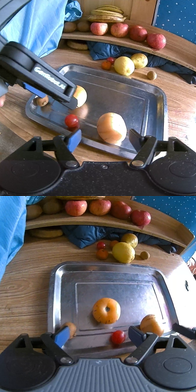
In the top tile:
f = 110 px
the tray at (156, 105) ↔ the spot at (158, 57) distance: 19.0 cm
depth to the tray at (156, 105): 24.5 cm
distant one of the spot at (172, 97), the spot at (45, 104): the spot at (172, 97)
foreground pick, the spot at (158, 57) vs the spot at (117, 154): the spot at (117, 154)
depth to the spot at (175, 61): 30.0 cm
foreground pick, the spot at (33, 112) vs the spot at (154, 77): the spot at (33, 112)
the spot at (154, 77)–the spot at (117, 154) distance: 24.5 cm
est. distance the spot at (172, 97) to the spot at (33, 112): 35.4 cm
